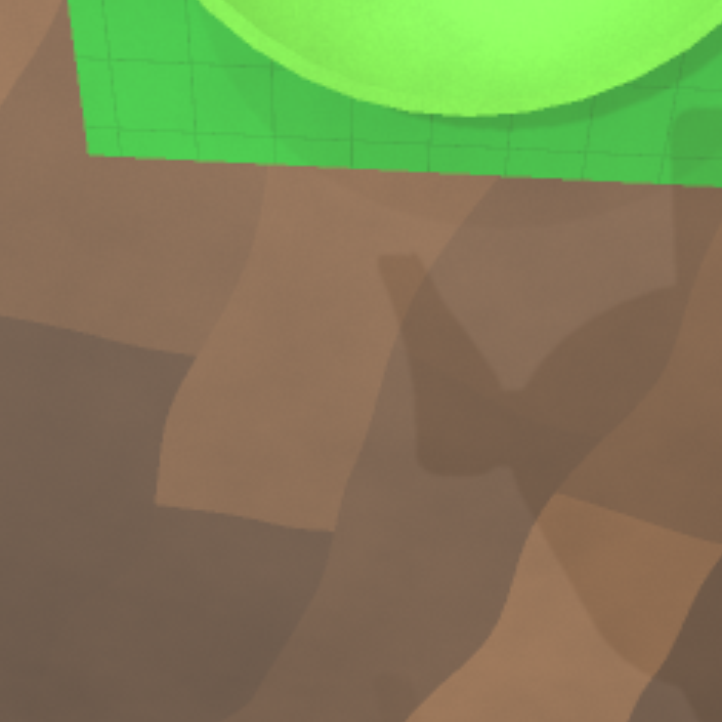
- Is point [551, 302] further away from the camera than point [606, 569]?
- No
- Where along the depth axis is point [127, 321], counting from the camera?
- The camera is 24.8 cm from point [127, 321].
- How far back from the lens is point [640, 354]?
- Around 24.6 cm.
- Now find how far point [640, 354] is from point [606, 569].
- Roughly 7.1 cm in a straight line.
